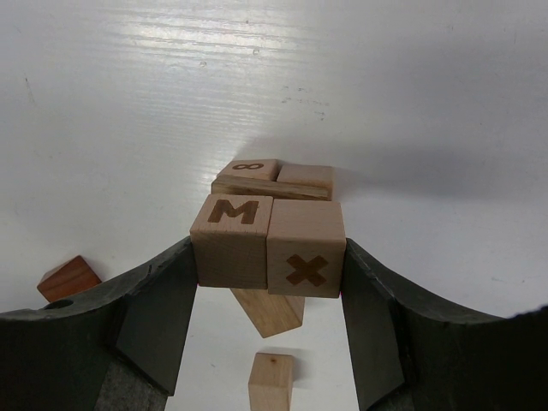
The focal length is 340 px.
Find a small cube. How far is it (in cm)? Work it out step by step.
Position in the image: (271, 378)
Edges: (248, 381), (292, 384)
Size in the image = √((292 − 248)² + (384 − 381)²) = 44 px
Actual size ≈ 3.2 cm
Distance from the camera = focal length × actual size / size in the image = 340 × 3.2 / 44 = 24.7 cm
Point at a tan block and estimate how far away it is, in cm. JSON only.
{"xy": [305, 240], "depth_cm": 12.8}
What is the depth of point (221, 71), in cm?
19.0
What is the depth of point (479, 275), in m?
0.217
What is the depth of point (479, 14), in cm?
16.4
